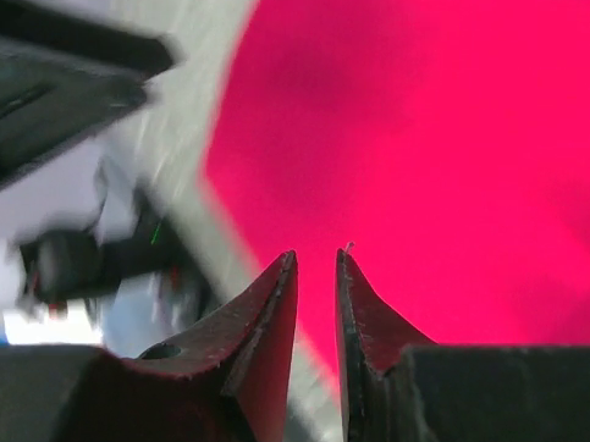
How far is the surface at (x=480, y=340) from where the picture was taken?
0.221 m.

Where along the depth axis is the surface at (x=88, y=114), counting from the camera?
0.192 m.

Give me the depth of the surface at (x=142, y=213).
0.622 m.

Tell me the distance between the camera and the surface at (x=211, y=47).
0.402 m.

